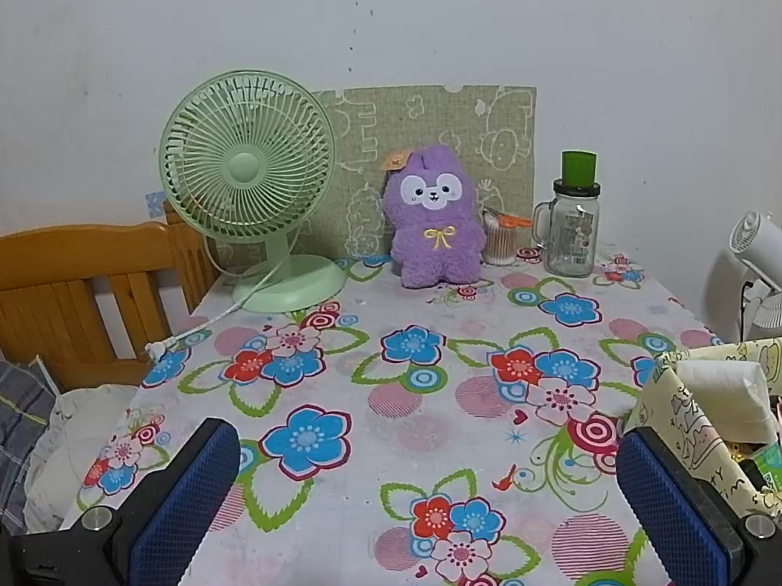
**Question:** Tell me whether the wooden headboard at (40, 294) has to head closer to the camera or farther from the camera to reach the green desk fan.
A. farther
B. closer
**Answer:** B. closer

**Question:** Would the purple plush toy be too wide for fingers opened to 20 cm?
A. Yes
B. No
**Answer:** B. No

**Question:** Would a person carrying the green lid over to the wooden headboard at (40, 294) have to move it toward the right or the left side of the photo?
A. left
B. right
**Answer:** A. left

